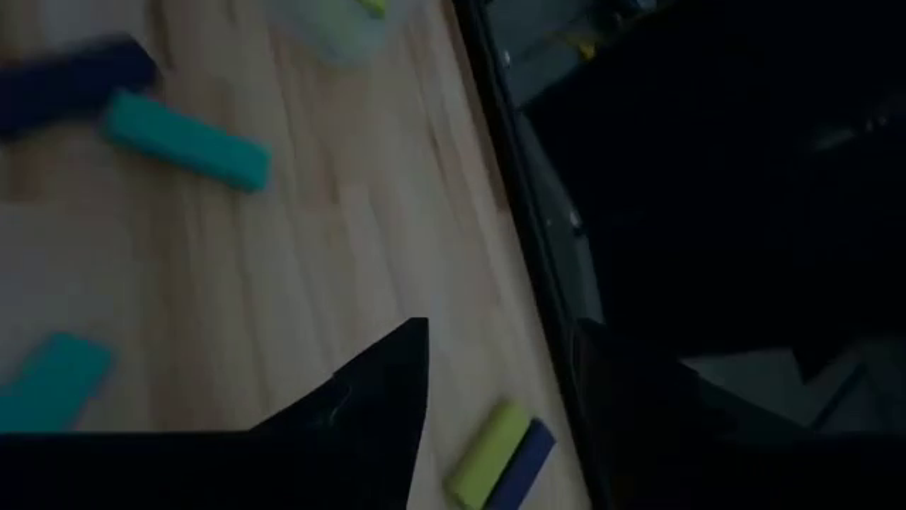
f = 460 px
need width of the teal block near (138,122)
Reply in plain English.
About 1.0 inches, judging by the image.
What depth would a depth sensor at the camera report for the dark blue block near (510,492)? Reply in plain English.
I'd estimate 11.9 inches.
